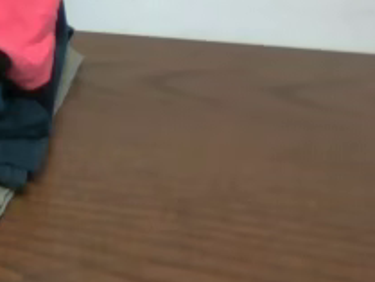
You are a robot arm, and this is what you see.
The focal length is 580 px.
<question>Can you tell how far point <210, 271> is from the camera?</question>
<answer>Depth: 34.6 cm.</answer>
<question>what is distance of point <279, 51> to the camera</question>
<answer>Looks like 62.8 cm.</answer>
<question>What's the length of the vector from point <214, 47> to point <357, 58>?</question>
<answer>That's roughly 14.3 cm.</answer>
